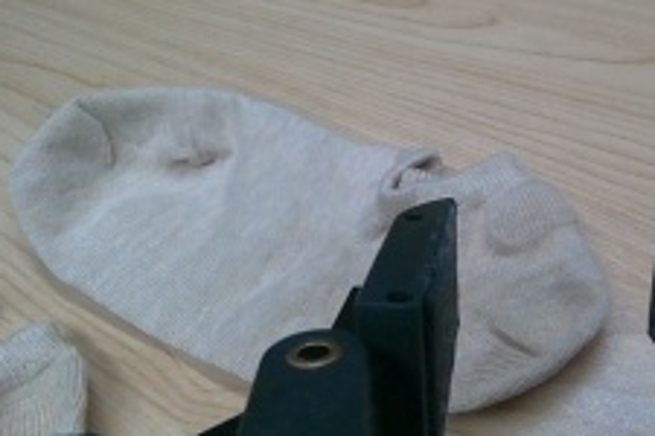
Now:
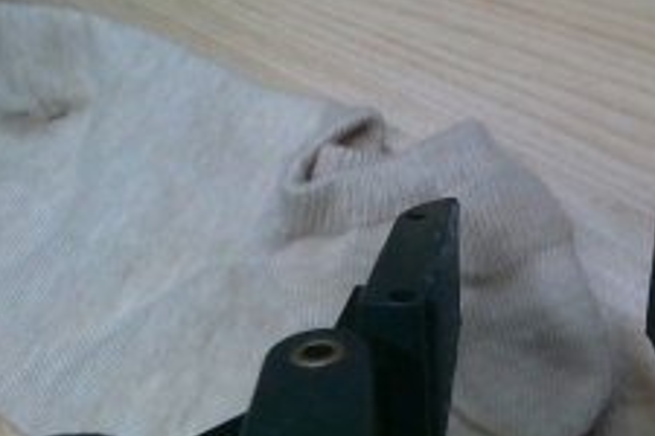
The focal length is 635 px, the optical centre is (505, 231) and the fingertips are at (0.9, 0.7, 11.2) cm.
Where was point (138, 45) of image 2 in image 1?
[268, 112]
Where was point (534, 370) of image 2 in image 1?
[554, 306]
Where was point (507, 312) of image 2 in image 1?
[537, 267]
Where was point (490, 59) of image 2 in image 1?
[513, 121]
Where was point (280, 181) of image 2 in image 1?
[379, 190]
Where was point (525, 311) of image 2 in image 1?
[548, 265]
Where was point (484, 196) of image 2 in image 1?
[516, 195]
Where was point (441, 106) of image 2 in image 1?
[480, 152]
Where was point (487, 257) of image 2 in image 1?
[520, 233]
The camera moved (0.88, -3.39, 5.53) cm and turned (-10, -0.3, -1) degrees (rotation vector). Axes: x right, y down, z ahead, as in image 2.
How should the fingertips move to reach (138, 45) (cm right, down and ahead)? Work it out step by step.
Same point in image 1: (268, 112)
Lens distortion: small
With the camera's turn undone = (268, 112) rotated by (10, 0.3, 1) degrees = (263, -12)
Shift in x = 263 - 138 = 125 px
Pixels from centre = 263 - 505 = -242 px
Depth = (focal length * move right - pixels from centre * move ahead) / shift = (635 * 0.88 - (-242) * 5.53) / 125 = (558.8 - (-1338.26)) / 125 = 1897.06 / 125 = 15.2 cm
Right of the camera = (x - centre x) * depth / focal length = (138 - 505) * 15.2 / 635 = -8.8 cm
Down from the camera = (y - centre y) * depth / focal length = (45 - 231) * 15.2 / 635 = -4.5 cm
Offset = (right, down, depth) - fingertips = (-8.8, -4.5, 15.2) - (0.9, 0.7, 11.2) = (-9.7, -5.2, 4.0) cm
Would closing now pinch that exact spot? no
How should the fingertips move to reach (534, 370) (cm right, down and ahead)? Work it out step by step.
Same point in image 1: (554, 306)
Lens distortion: small
With the camera's turn undone = (554, 306) rotated by (10, 0.3, 1) degrees = (557, 196)
Shift in y = 196 - 370 = -174 px
Pixels from centre = 196 - 231 = -35 px
Depth = (focal length * move down - pixels from centre * move ahead) / shift = (635 * (-3.39) - (-35) * 5.53) / (-174) = (-2152.65 - (-193.55)) / (-174) = -1959.1 / (-174) = 11.3 cm
Right of the camera = (x - centre x) * depth / focal length = (534 - 505) * 11.3 / 635 = 0.5 cm
Down from the camera = (y - centre y) * depth / focal length = (370 - 231) * 11.3 / 635 = 2.5 cm
Offset = (right, down, depth) - fingertips = (0.5, 2.5, 11.3) - (0.9, 0.7, 11.2) = (-0.4, 1.8, 0.1) cm
Would closing now pinch that exact spot? maybe
